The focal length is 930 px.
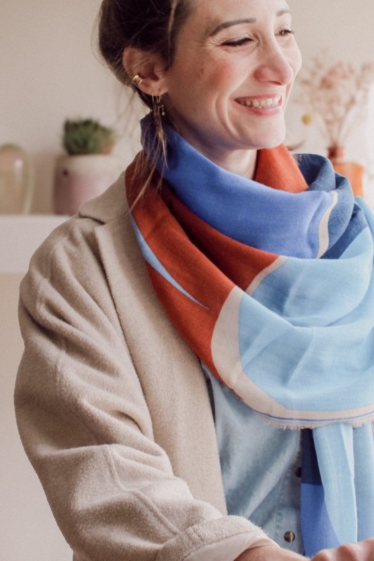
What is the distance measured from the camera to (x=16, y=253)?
184cm

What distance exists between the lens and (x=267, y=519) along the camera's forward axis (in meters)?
0.90

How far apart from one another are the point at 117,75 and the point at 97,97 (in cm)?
108

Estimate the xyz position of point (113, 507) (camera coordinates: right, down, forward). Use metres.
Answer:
(-0.05, 0.16, 0.66)

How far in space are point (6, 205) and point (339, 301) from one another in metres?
1.22

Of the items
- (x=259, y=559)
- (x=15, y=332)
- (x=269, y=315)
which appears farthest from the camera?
(x=15, y=332)

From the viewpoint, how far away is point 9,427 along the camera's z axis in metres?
2.12

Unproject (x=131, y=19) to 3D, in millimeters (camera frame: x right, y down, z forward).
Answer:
(-55, -260, 921)

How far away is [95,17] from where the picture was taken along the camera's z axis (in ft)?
6.54

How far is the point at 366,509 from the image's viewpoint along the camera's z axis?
914 mm

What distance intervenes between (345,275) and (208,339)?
16 centimetres

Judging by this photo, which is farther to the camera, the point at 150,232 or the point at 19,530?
the point at 19,530

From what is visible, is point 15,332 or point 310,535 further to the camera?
point 15,332

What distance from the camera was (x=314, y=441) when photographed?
2.84ft

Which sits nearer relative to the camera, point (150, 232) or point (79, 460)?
point (79, 460)

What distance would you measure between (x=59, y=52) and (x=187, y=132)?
1.19m

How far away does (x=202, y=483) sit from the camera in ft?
2.71

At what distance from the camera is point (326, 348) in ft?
2.86

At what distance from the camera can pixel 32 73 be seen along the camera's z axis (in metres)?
2.05

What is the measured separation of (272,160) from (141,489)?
16.8 inches

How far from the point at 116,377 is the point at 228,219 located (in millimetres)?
218

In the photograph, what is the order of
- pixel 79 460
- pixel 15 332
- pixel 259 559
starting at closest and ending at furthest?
pixel 259 559
pixel 79 460
pixel 15 332

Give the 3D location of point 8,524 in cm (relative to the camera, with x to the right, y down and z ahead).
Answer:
(-40, 55, 213)
